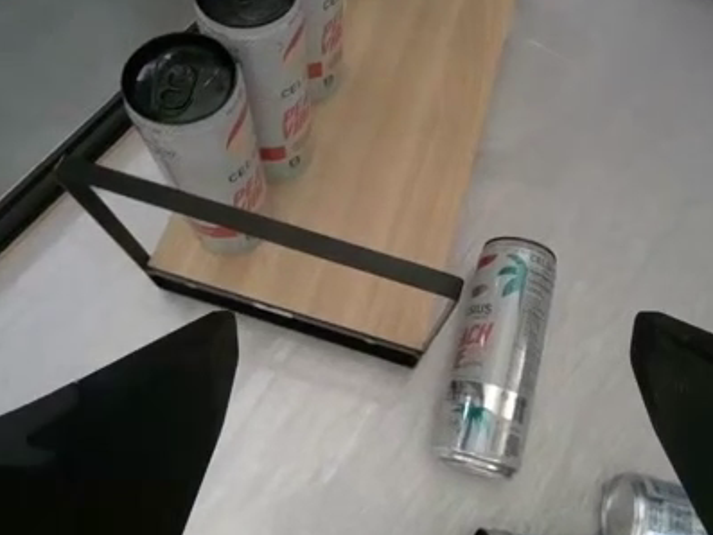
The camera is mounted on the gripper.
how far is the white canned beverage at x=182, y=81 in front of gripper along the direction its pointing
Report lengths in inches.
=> 7.4 in
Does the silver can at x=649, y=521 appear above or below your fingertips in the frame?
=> below
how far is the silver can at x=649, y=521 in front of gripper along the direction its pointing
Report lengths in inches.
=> 6.7 in
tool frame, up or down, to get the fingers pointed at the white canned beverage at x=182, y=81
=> up
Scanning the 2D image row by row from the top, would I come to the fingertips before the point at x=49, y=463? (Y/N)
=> Y
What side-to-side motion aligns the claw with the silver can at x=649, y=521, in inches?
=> right: 6.0 in
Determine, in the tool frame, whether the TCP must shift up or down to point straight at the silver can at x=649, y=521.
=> down
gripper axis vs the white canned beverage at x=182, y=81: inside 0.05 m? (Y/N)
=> N
